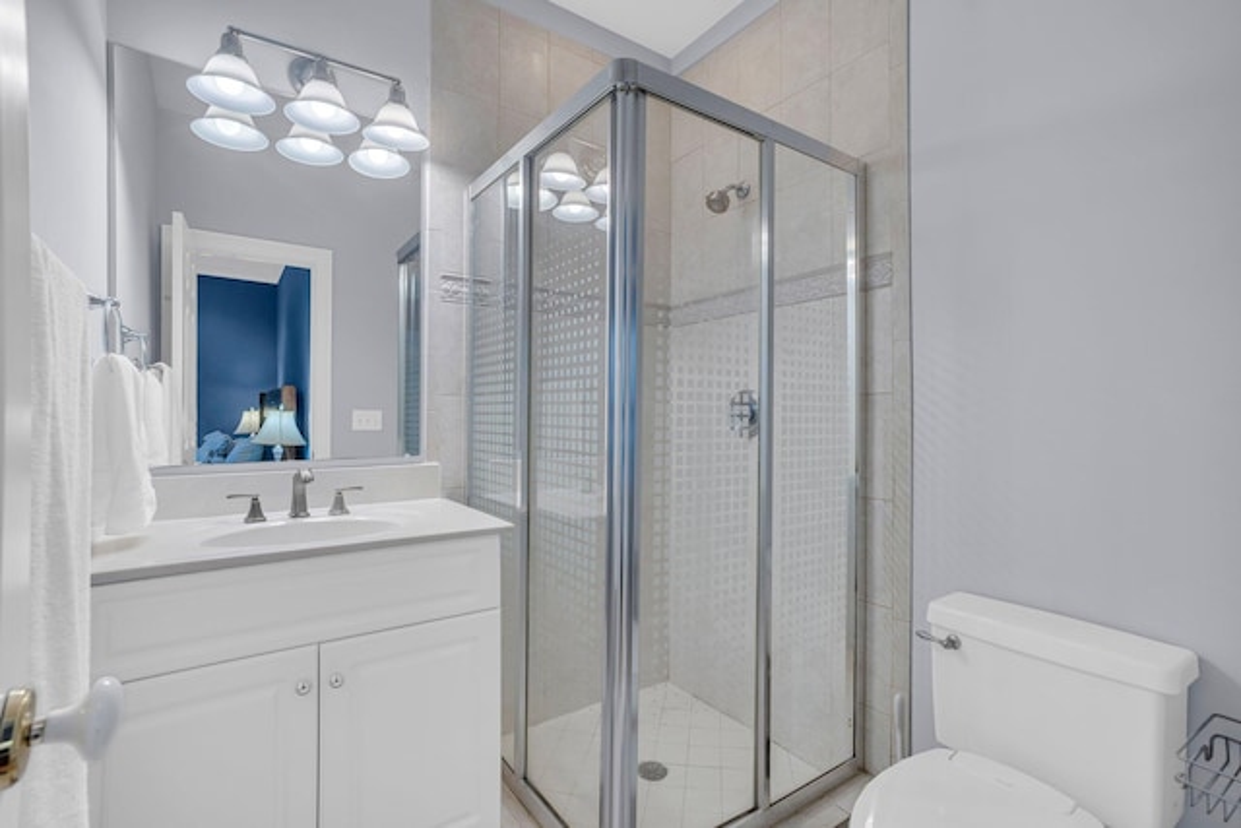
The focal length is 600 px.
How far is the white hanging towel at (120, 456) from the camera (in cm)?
123.9
